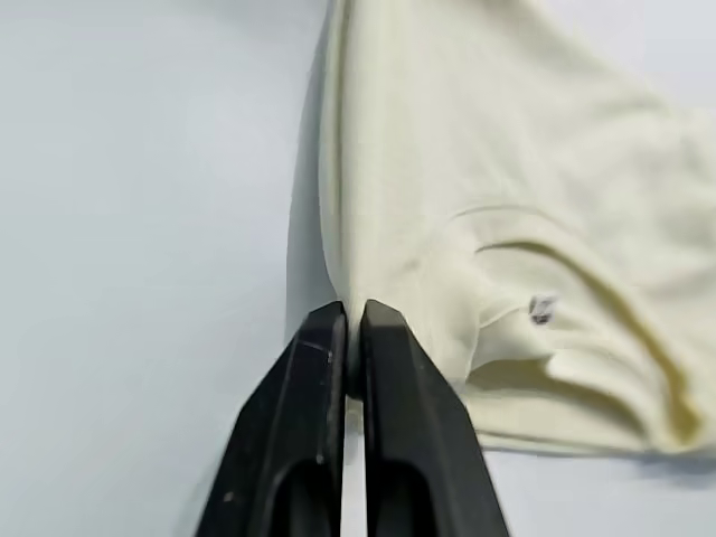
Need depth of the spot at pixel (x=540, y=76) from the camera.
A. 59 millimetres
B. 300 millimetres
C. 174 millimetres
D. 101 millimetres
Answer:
C
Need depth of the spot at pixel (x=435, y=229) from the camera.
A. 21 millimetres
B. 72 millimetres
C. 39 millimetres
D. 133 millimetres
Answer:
D
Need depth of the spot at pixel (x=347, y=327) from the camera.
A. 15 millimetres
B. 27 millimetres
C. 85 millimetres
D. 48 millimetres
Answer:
C
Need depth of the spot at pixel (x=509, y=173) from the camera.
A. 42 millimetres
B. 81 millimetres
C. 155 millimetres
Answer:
C
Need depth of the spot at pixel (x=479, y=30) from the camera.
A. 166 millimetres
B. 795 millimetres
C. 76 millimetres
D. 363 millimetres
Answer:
A
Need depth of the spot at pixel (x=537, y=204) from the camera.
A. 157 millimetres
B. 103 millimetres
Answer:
A
